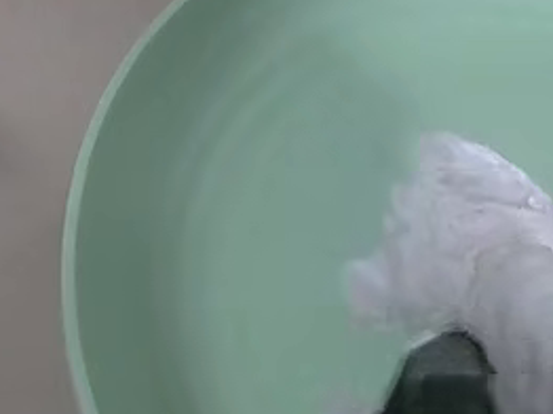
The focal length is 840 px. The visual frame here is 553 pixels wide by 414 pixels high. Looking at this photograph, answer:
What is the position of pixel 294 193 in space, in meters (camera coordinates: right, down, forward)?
(0.004, -0.003, 0.179)

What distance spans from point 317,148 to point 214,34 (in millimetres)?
32

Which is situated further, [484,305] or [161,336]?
[161,336]

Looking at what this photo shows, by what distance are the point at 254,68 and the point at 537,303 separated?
4.68 inches

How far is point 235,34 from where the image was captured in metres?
0.185

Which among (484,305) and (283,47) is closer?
(484,305)

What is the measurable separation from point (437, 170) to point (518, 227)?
0.090 feet

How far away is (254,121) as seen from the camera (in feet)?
0.604

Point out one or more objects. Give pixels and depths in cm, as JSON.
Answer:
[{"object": "soft crumpled white tissue wad", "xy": [471, 262], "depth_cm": 9.2}]

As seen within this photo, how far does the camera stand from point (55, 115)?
0.615 feet

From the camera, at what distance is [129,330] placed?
0.154m

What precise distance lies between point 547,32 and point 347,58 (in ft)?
0.181

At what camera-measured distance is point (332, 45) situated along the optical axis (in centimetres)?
19.6

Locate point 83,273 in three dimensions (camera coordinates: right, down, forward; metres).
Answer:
(-0.034, 0.012, 0.155)

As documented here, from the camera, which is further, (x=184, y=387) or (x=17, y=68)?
(x=17, y=68)

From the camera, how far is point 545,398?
7.3cm

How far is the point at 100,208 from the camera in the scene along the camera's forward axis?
162 millimetres

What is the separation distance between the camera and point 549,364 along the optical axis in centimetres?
7.4
